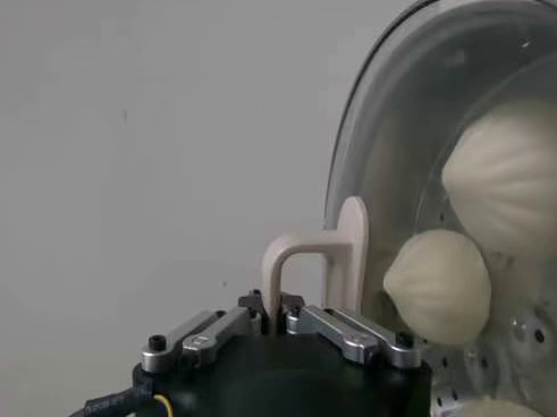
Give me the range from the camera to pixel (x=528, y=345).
20.9 centimeters
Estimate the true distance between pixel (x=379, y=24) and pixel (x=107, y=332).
56.0 centimeters
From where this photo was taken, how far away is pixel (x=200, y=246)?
50.6 centimeters
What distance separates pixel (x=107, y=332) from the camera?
50.6 centimeters
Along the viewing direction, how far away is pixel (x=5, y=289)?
48.4 centimeters
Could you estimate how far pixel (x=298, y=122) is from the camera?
50.2 centimeters
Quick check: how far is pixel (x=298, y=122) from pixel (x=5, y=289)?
46.5 centimeters
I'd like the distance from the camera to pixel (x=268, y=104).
49.5 centimeters
